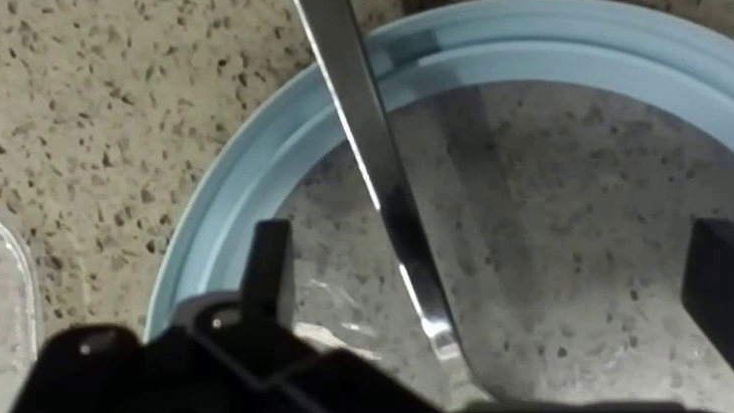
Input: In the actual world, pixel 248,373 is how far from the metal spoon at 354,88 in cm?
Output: 8.9 centimeters
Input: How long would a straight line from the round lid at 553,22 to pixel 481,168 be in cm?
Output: 4.0 centimeters
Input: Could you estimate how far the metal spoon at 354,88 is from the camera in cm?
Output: 17.4 centimeters
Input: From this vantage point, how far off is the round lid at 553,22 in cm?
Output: 17.8 centimeters
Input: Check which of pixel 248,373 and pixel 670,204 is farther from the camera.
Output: pixel 670,204
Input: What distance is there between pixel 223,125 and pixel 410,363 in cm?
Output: 8.1 centimeters
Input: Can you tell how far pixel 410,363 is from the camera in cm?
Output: 19.3 centimeters
